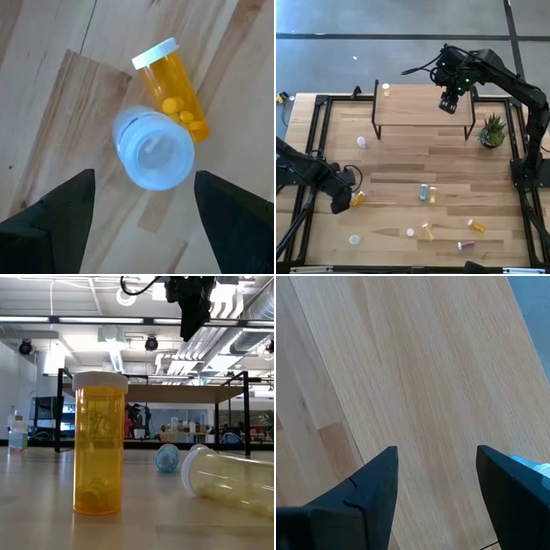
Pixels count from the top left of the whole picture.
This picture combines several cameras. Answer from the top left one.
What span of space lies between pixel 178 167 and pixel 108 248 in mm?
106

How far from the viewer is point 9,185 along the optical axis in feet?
0.523

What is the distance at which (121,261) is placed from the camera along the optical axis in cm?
18.5

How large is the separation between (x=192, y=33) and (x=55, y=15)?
0.084 metres

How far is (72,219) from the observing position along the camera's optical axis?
0.236 ft

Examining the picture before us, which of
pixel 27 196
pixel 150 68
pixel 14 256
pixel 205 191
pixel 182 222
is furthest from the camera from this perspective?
pixel 182 222

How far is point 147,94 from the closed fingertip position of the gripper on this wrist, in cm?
6.9

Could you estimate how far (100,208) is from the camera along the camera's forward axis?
173 mm

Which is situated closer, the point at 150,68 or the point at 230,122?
the point at 150,68

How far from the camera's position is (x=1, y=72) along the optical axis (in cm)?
14.4

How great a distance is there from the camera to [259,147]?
0.181m

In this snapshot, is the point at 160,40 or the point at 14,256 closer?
the point at 14,256

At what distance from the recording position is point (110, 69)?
153mm

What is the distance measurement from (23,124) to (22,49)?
0.148ft

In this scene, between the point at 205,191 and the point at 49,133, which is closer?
the point at 205,191

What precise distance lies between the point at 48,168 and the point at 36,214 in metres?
0.103

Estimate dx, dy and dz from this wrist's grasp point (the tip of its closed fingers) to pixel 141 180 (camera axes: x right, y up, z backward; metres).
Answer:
(-0.004, 0.001, 0.002)

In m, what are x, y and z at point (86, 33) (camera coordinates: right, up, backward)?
(-0.030, 0.062, -0.147)

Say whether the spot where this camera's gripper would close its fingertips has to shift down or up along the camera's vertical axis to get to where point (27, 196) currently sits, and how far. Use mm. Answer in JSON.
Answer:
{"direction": "down", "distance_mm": 20}

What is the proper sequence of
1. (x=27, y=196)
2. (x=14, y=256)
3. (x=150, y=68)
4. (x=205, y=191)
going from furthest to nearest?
(x=27, y=196) → (x=150, y=68) → (x=205, y=191) → (x=14, y=256)

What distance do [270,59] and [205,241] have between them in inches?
5.51

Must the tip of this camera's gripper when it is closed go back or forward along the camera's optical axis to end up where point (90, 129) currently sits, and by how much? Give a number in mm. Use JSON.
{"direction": "forward", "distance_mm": 50}

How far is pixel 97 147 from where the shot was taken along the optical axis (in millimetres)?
163

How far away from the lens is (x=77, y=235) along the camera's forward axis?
0.255 feet

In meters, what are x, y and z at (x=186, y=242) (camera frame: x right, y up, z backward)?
(0.038, -0.081, -0.190)

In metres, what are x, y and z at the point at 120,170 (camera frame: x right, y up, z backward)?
(-0.011, -0.023, -0.169)
